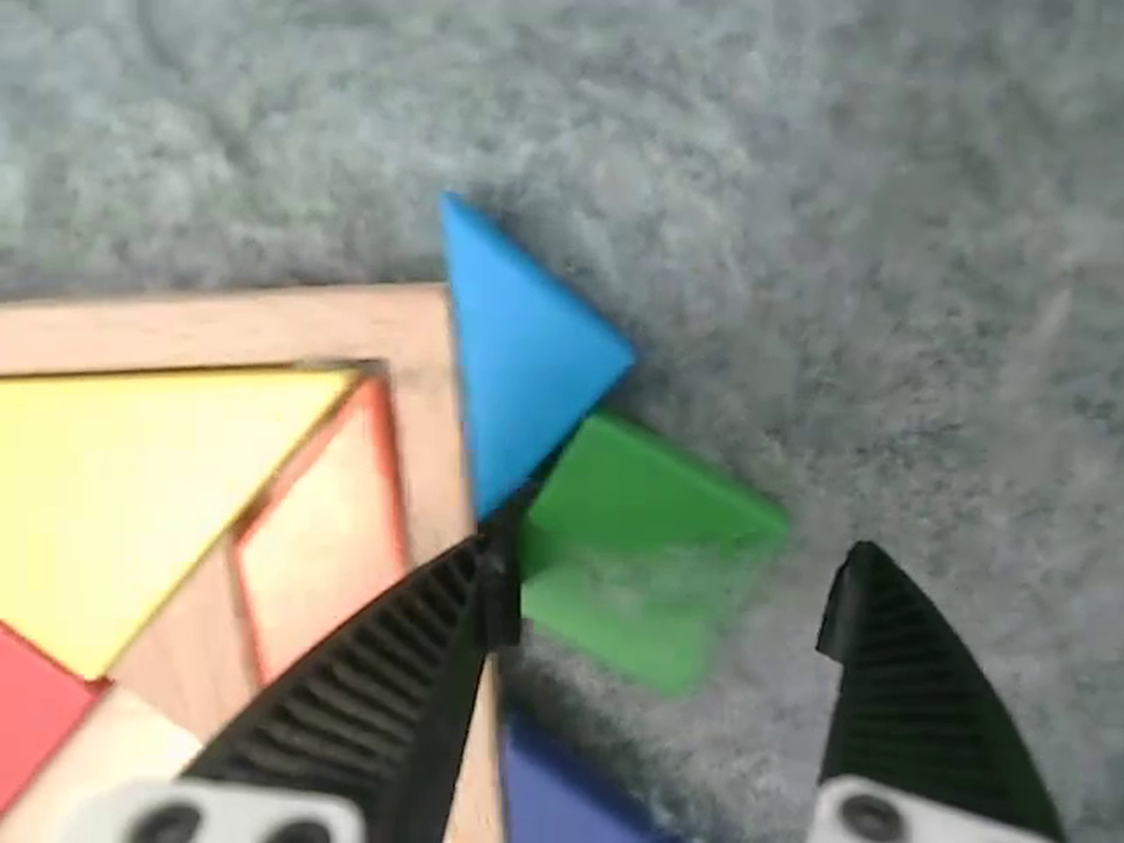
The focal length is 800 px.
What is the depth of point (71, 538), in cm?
12.5
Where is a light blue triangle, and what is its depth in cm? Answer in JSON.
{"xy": [518, 360], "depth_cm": 11.6}
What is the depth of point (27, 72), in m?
0.116
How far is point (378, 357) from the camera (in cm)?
11.6
